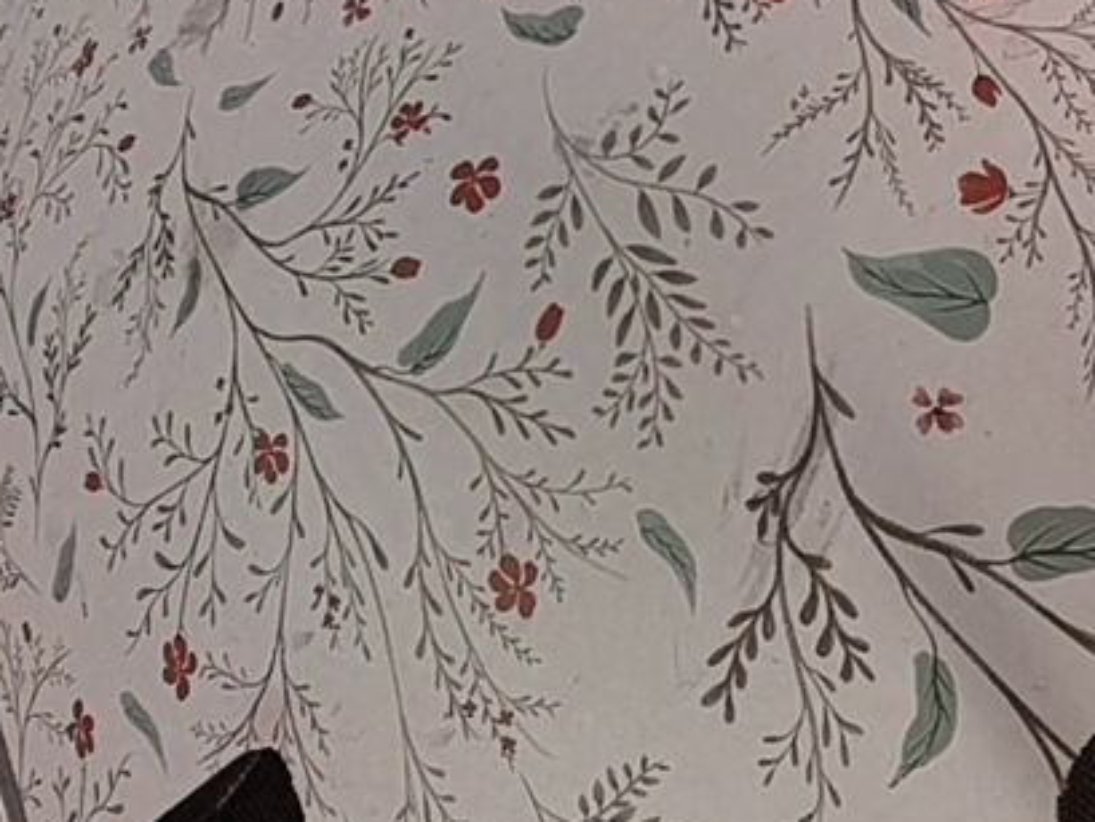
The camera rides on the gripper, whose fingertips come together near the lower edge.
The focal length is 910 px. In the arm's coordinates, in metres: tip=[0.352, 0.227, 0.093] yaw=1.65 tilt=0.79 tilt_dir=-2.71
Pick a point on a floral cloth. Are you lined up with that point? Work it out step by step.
Floral cloth: at (710, 279)
Going straight down, the gripper lands at: (827, 713)
Gap right in the image ≈ -0.022 m
Gap up in the image ≈ 0.095 m
Image right, in the arm's axes = (cos(yaw), sin(yaw)) = (cos(1.65), sin(1.65)) = (-0.079, 0.997)
Image up, in the arm's axes = (-sin(yaw), cos(yaw)) = (-0.997, -0.079)
Move = gap right × image right + gap up × image up = -0.022 × (-0.079, 0.997) + 0.095 × (-0.997, -0.079) = (-0.093, -0.029) m
New position = tip + move = (0.352, 0.227) + (-0.093, -0.029) = (0.259, 0.198) m
Length of the move = √((-0.093)² + (-0.029)²) = 0.097 m
Lined up (within 0.02 m)? 0.097 ≥ 0.02, so no
